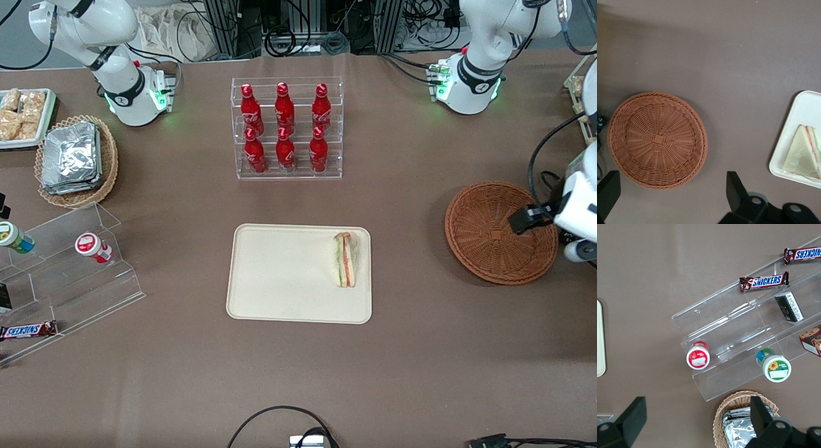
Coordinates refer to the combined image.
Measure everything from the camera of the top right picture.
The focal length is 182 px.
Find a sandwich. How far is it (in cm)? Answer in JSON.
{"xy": [808, 154], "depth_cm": 51.3}
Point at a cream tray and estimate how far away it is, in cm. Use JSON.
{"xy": [813, 105], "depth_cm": 50.3}
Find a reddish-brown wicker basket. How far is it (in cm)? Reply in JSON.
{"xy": [657, 139], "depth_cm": 55.2}
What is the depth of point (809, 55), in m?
0.482
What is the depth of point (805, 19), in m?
0.467
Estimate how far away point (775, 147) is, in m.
0.536
